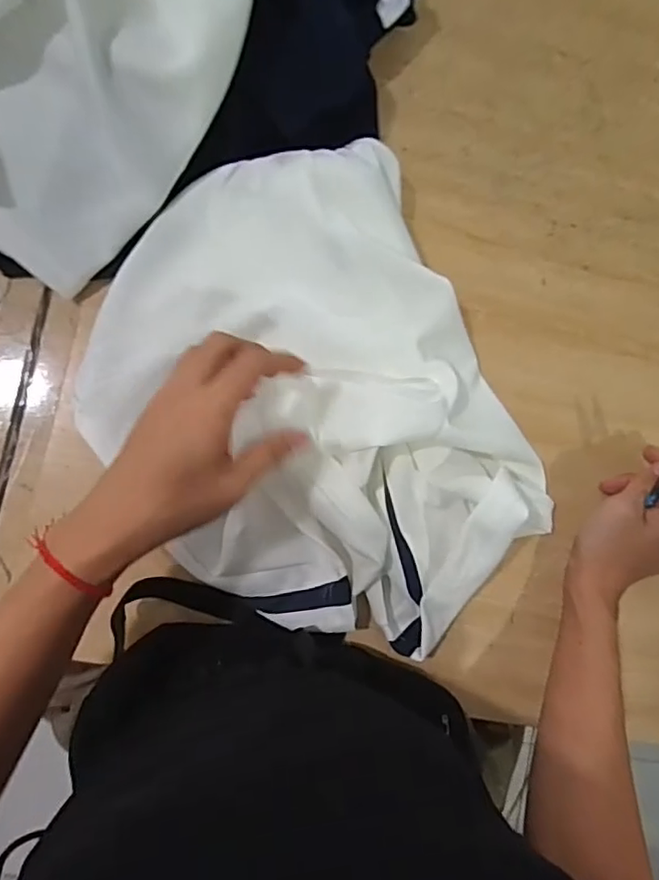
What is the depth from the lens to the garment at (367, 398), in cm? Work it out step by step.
Opposite edges: (193, 184), (423, 661)
Actual span across the line of sight ≈ 43.1 cm
Span in the image = sqrt((423 - 193)^2 + (661 - 184)^2) = 530 px
Focal length ≈ 590 px
Distance from the camera = focal length * actual span / span in the image = 590 * 43.1 / 530 = 48.0 cm
